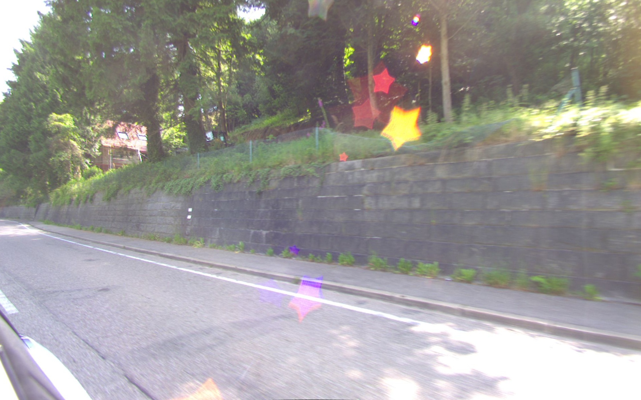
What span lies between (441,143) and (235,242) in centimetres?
663

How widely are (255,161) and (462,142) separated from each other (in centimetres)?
709

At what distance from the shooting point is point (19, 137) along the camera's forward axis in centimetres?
4087

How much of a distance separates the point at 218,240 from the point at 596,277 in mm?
9457

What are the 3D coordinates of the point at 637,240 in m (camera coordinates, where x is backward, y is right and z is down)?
(-4.53, 4.38, 0.55)

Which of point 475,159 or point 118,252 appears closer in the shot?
point 475,159

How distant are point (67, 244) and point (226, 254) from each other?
10.5m

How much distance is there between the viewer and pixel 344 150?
865cm

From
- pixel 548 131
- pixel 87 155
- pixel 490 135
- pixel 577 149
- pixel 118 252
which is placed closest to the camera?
pixel 577 149

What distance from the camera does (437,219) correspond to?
20.7ft

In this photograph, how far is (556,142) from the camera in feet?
17.6

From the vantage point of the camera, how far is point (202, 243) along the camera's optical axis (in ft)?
37.5

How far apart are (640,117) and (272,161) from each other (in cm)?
842

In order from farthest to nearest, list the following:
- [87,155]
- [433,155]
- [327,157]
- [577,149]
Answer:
[87,155] → [327,157] → [433,155] → [577,149]

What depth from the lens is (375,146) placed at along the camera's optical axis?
7.98 metres

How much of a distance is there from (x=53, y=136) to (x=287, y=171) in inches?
1446

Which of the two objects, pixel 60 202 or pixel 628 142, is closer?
pixel 628 142

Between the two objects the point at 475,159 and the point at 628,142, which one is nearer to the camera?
the point at 628,142

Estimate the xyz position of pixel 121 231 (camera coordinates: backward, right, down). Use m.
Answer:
(-17.11, -9.98, 1.65)

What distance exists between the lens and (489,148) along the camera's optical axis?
6.06m

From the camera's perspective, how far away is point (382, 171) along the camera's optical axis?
7.38m

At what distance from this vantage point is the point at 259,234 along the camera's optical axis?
9.65m

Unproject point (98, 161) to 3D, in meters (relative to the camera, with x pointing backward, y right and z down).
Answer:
(-45.43, -29.64, -5.01)
